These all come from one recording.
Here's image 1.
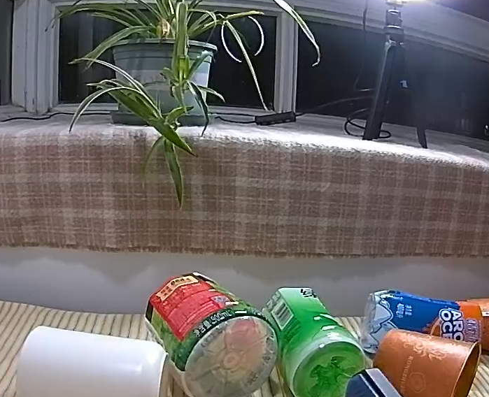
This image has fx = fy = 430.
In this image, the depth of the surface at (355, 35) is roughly 1.227 meters.
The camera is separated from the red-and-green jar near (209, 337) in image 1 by 0.287 meters.
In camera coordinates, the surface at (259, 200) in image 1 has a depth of 0.473 meters.
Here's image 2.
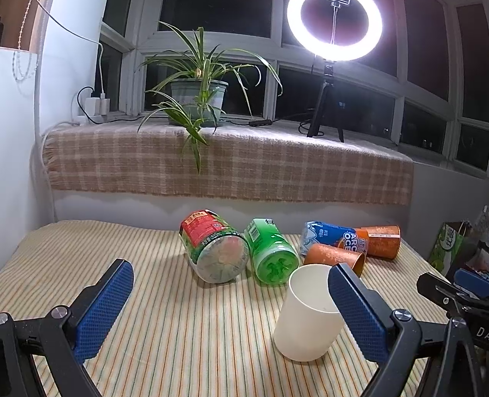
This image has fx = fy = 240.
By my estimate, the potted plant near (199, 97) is 0.393 meters from the camera.
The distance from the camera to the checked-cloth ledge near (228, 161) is 0.459 meters.
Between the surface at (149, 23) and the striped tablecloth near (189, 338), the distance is 1.285 meters.
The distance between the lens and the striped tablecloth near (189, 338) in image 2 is 0.232 meters.
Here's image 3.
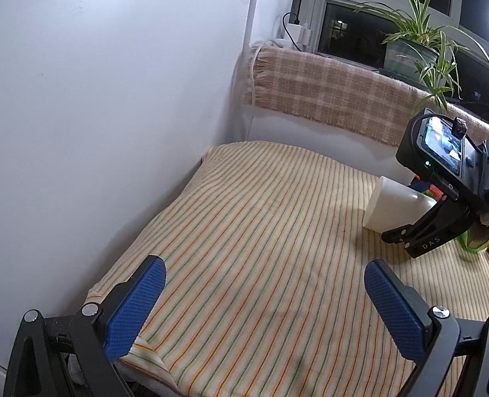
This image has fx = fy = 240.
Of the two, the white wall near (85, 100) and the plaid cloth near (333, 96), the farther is the plaid cloth.
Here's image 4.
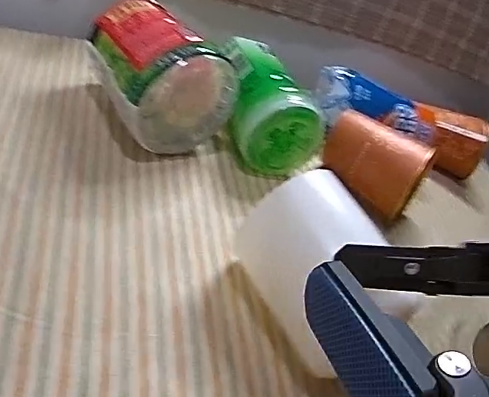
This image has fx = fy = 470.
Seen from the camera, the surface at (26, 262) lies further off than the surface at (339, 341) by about 0.119 meters.
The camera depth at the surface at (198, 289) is 0.260 meters.
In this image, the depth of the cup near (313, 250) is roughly 0.230 meters.
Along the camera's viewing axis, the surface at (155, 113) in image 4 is 0.292 meters out.
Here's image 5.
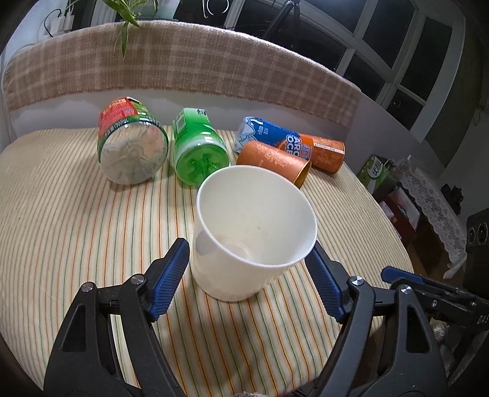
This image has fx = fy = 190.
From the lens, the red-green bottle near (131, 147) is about 0.163 meters away.
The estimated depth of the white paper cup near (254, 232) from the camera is 0.152 meters.
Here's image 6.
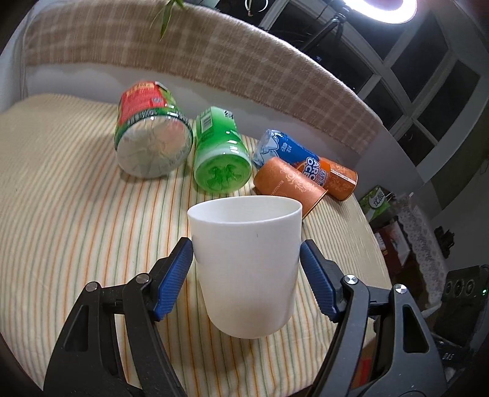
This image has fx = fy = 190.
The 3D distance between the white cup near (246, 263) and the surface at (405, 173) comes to 0.924 meters.
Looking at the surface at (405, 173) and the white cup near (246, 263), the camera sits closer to the white cup near (246, 263).
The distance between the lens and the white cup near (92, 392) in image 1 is 0.239 meters.
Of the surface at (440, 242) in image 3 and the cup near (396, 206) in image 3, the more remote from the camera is the cup near (396, 206) in image 3.
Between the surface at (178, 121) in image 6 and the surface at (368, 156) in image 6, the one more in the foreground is the surface at (178, 121) in image 6.
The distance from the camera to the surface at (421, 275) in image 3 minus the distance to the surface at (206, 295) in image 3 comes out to 0.032 meters.
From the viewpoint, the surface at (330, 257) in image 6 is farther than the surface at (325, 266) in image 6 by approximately 0.168 meters.
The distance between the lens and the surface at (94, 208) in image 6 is 0.140 meters.
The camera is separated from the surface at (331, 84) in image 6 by 0.311 meters.
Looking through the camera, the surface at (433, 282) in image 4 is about 0.178 meters away.
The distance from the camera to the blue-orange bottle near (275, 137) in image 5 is 0.278 meters.
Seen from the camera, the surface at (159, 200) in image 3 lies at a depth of 0.364 meters.
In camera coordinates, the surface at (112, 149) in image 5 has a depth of 0.148 meters.
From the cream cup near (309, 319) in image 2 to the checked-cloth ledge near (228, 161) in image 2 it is 0.338 meters.
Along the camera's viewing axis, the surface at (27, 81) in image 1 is 1.034 meters out.
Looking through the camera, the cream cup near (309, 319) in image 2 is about 0.188 meters away.
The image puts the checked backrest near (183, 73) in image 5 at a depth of 0.274 meters.
